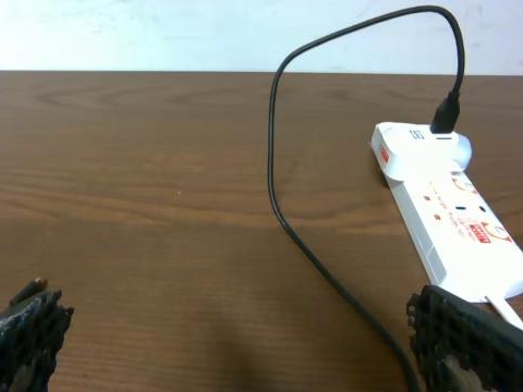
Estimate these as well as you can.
- Suppose the image is mirrored so that its top and bottom trade places. Is the black plug then on the left or right side?
- right
- If I widen the canvas only on the side where the black plug lies relative to the gripper, do I extend the right or left edge?
- right
